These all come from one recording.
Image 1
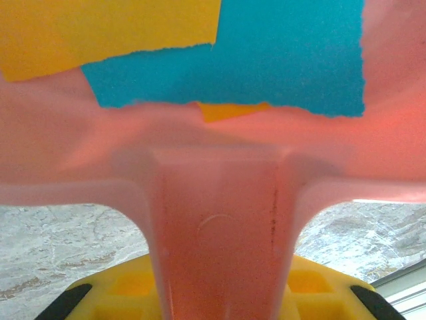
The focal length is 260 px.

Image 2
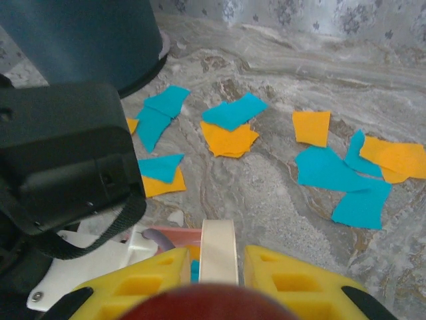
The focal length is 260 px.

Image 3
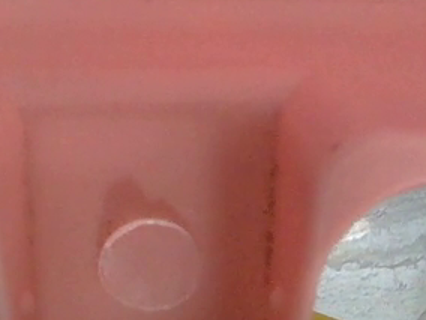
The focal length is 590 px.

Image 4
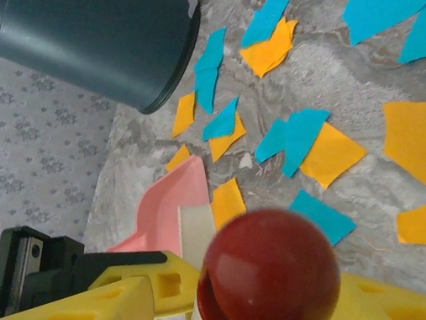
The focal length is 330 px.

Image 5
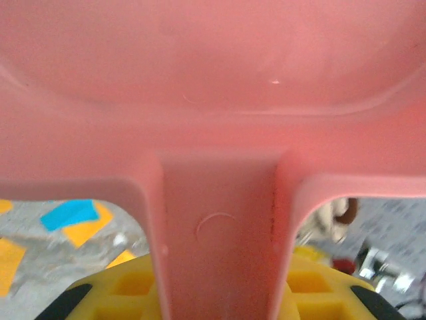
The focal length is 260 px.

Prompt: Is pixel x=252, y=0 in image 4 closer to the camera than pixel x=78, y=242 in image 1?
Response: No

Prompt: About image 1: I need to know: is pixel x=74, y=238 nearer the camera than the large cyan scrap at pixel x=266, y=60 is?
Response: No

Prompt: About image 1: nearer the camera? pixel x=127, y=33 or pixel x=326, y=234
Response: pixel x=127, y=33

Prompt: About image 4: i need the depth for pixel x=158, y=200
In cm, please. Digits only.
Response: 46.6

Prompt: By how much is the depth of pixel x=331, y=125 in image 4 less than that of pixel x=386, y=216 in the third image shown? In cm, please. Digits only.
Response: 8.3

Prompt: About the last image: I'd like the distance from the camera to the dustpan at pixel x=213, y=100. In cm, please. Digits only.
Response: 7.0

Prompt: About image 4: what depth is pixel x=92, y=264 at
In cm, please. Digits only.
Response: 14.3

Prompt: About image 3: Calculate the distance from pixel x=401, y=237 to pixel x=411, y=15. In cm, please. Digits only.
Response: 30.6

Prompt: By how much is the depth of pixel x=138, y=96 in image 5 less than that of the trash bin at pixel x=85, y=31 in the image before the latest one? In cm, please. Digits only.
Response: 40.0

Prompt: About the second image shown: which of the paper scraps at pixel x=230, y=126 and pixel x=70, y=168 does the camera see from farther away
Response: paper scraps at pixel x=230, y=126

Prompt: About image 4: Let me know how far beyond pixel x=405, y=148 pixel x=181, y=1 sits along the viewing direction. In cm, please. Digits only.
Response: 32.7

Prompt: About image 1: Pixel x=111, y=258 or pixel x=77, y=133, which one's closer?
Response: pixel x=77, y=133

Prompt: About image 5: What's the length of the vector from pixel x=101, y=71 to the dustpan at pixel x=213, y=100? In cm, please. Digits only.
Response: 3.0

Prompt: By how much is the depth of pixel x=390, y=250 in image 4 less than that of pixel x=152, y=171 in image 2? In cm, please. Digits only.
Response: 14.9

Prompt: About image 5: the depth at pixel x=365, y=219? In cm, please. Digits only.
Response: 73.8

